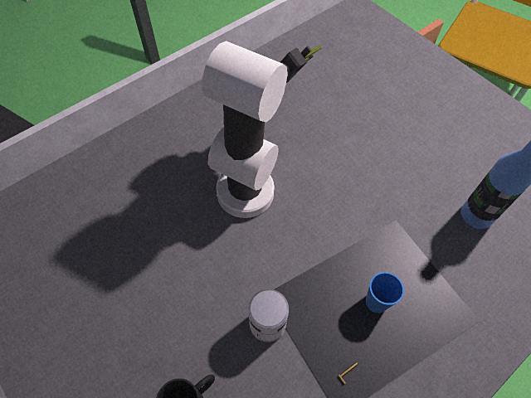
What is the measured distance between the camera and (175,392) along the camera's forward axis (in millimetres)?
846

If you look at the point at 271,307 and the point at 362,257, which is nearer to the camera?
the point at 271,307

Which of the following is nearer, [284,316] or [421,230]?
[284,316]

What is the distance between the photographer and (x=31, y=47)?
2.630m

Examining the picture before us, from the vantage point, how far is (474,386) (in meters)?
0.860

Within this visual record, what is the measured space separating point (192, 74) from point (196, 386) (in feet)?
2.644

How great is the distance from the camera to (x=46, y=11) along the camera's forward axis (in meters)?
2.797

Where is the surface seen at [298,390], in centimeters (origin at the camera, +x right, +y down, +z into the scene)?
(6.2, 36.3, 85.4)

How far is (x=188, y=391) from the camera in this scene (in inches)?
33.33

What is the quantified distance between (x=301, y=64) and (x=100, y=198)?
21.97 inches

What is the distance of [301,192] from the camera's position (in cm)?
107.7

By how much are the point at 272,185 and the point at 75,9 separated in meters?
2.424

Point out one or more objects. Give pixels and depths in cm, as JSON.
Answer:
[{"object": "cup", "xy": [384, 292], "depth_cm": 93.5}]

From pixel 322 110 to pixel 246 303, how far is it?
563 mm

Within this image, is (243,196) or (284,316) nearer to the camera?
(284,316)

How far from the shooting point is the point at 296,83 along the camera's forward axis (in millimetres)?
1259

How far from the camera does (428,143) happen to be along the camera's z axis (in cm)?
115.6

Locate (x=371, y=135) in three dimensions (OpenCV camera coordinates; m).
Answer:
(0.275, -0.165, 1.168)
